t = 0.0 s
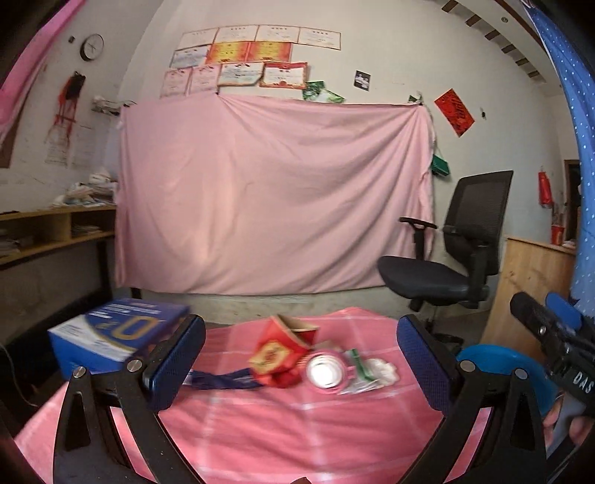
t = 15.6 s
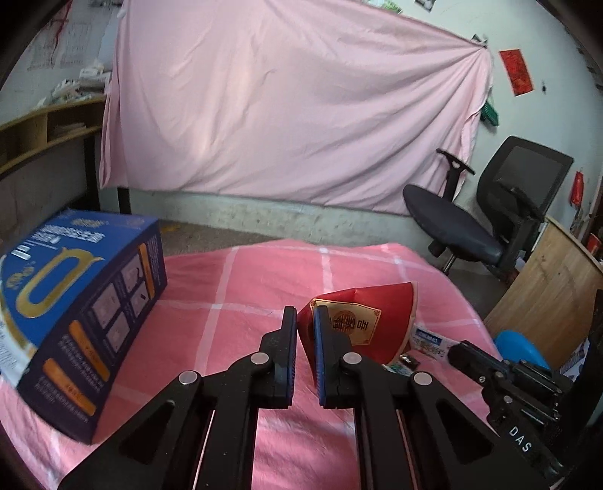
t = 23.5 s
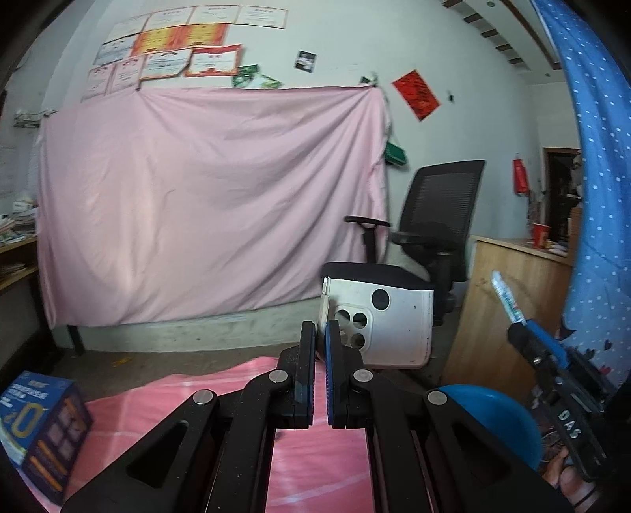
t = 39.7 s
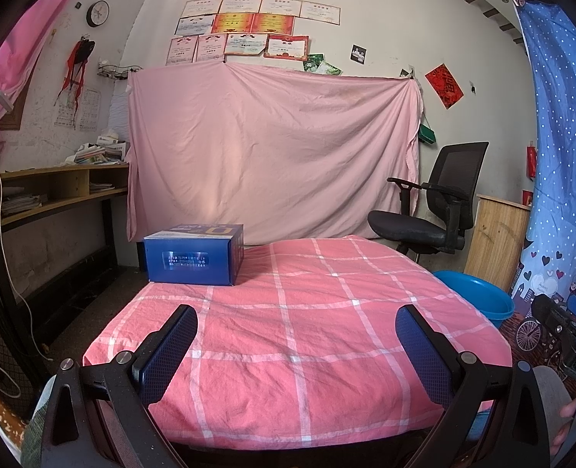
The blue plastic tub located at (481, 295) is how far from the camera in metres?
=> 0.501
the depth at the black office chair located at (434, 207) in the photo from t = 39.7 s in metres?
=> 1.188
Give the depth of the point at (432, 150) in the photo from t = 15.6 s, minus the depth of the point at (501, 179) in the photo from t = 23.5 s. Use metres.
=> -0.757
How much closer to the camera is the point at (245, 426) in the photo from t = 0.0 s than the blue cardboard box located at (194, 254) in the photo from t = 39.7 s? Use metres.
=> 0.155
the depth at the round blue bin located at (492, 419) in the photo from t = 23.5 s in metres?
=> 0.308
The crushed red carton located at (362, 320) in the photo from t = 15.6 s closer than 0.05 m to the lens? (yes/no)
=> no
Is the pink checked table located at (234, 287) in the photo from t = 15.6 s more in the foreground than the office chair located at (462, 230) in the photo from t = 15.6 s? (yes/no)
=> yes
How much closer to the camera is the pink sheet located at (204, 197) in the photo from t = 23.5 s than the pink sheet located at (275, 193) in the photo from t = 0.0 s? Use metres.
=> 0.202
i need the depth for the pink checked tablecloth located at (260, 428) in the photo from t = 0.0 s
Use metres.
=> 0.170
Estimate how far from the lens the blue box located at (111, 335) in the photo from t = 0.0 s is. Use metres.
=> 0.173
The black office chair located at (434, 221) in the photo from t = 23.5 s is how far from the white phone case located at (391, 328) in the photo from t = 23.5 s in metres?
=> 0.829
